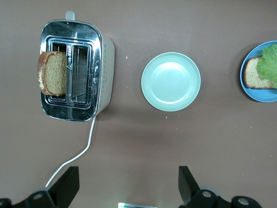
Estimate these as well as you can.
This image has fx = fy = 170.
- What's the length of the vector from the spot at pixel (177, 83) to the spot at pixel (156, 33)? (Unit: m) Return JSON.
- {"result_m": 0.182}
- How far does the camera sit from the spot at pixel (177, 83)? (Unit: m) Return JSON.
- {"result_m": 0.583}
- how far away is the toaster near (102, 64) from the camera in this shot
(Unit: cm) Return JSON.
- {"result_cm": 41.9}
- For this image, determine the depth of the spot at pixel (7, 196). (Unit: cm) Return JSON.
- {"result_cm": 71.6}
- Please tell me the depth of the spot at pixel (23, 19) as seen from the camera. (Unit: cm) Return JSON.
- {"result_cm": 57.3}
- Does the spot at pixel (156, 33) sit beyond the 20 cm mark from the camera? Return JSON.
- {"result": true}
